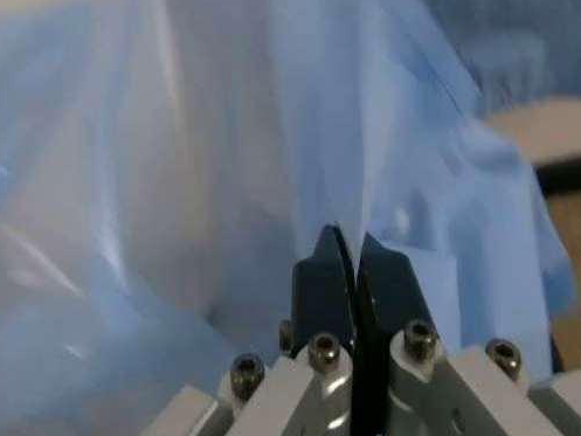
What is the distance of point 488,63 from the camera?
349mm

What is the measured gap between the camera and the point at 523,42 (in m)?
0.334

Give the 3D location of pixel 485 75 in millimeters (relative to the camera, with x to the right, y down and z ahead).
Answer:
(184, -100, 354)

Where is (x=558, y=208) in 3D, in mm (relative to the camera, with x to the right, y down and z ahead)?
(352, -9, 482)

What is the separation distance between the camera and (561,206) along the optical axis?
482mm

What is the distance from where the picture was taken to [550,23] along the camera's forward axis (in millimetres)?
320

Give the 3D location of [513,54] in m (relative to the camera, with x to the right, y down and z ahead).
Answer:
(0.203, -0.111, 0.340)

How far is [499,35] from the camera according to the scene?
335 mm

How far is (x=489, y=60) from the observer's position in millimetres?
347

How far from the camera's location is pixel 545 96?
354 millimetres

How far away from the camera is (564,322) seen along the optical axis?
419 mm

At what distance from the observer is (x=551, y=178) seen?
0.477 metres
